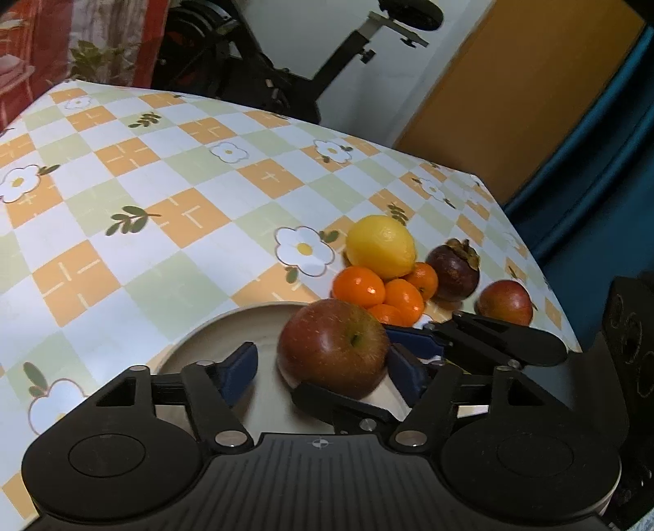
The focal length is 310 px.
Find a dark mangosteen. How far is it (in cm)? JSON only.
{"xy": [454, 269], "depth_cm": 27.2}
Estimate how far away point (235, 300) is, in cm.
21.3
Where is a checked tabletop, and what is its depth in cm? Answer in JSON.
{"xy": [163, 228], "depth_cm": 22.0}
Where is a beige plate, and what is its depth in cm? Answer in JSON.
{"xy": [204, 331], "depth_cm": 15.4}
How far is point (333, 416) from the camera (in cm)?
12.8
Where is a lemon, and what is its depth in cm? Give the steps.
Location: (379, 244)
Edges: (348, 230), (416, 262)
Size in pixels = √((416 − 348)² + (262 − 230)²) = 75 px
Actual size ≈ 6.4 cm
Distance = focal length × actual size / size in pixels = 310 × 6.4 / 75 = 26.5 cm
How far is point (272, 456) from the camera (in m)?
0.056
